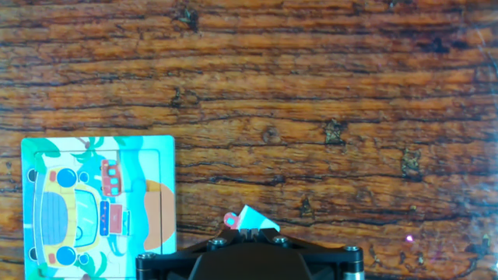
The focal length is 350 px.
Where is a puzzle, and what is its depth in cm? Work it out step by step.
Location: (99, 179)
Endpoints: (23, 209), (174, 206)
Size in pixels = √((174 − 23)² + (209 − 206)²) = 151 px
Real size ≈ 14.8 cm
Distance = focal length × real size / size in pixels = 350 × 14.8 / 151 = 34.3 cm
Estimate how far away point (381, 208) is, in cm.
33.4
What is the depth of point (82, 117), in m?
0.344
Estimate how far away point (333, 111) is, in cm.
33.4
